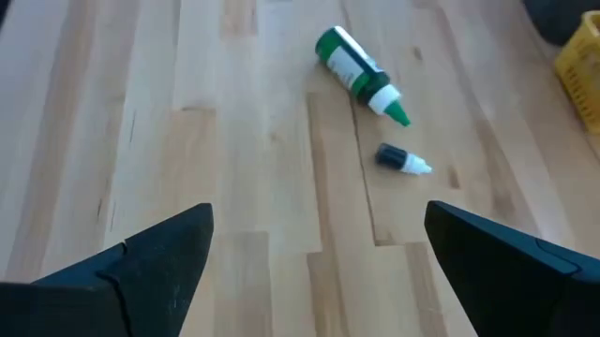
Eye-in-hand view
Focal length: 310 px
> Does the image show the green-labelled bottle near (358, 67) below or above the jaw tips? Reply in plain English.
The green-labelled bottle near (358, 67) appears above the jaw tips in the image.
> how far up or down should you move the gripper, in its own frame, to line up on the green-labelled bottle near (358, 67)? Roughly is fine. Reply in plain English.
In the gripper frame, the vertical correction needed to align with the green-labelled bottle near (358, 67) is 4 cm up.
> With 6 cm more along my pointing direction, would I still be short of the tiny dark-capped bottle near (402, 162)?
yes
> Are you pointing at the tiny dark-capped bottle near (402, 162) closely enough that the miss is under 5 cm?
no
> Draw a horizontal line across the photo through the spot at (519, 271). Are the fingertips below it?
No.
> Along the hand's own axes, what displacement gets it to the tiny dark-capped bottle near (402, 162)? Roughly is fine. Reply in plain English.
Measured from the fingertips in the tool frame, the tiny dark-capped bottle near (402, 162) lies 8 cm right, 3 cm down and 15 cm forward.
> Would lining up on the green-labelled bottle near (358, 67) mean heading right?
yes
